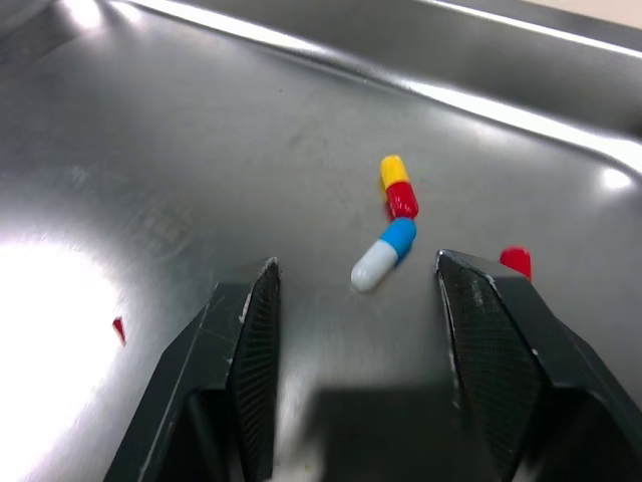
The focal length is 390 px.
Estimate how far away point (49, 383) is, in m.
0.092
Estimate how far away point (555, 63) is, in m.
0.119
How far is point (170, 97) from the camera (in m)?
0.143
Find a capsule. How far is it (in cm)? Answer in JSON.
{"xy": [388, 250], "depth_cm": 10.4}
